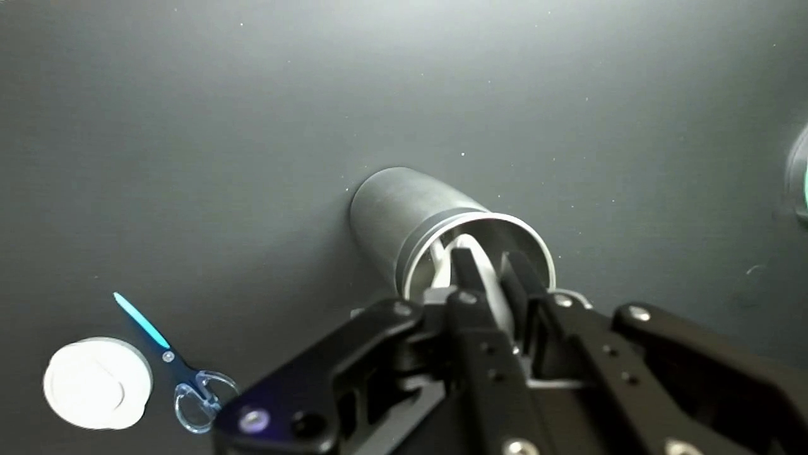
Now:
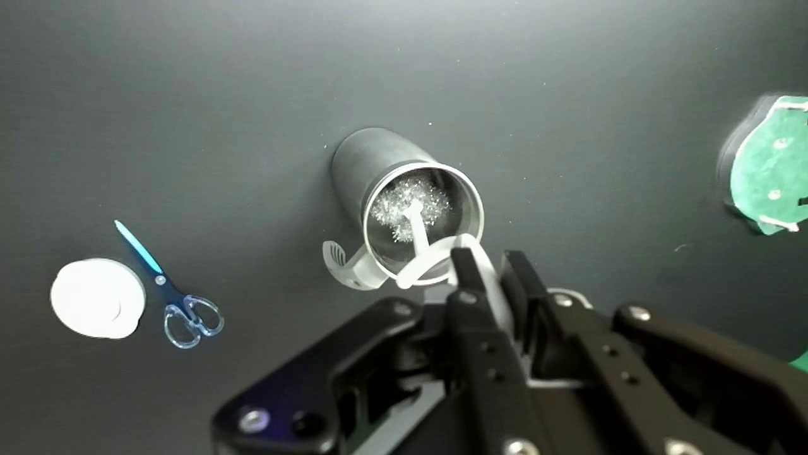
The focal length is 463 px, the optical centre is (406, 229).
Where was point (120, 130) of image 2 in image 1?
[114, 190]
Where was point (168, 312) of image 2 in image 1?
[178, 393]
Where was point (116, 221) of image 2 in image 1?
[115, 293]
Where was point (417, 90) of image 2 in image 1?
[445, 117]
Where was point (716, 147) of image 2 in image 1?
[783, 154]
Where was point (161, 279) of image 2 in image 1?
[169, 355]
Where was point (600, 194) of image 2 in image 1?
[658, 217]
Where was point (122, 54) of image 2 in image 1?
[113, 104]
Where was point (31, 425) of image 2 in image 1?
out of view
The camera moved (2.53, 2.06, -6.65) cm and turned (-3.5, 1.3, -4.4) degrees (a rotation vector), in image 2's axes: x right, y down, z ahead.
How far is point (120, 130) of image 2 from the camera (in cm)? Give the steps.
In image 1: (114, 190)
Lens distortion: small
Corrected for the turn = (114, 190) rotated by (3.5, -1.3, 4.4) degrees = (102, 137)
Shift in x = 102 - 120 = -18 px
Pixels from centre = 102 - 406 = -304 px
Depth = (focal length * move right - pixels from centre * move ahead) / shift = (463 * 2.53 - (-304) * (-6.65)) / (-18) = (1171.39 - 2021.6) / (-18) = -850.21 / (-18) = 47.2 cm
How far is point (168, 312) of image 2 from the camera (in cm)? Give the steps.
In image 1: (178, 393)
Lens distortion: small
Corrected for the turn = (178, 393) rotated by (3.5, -1.3, 4.4) degrees = (158, 345)
Shift in y = 345 - 312 = 33 px
Pixels from centre = 345 - 229 = 116 px
Depth = (focal length * move down - pixels from centre * move ahead) / shift = (463 * 2.06 - 116 * (-6.65)) / 33 = (953.78 - (-771.4)) / 33 = 1725.18 / 33 = 52.3 cm
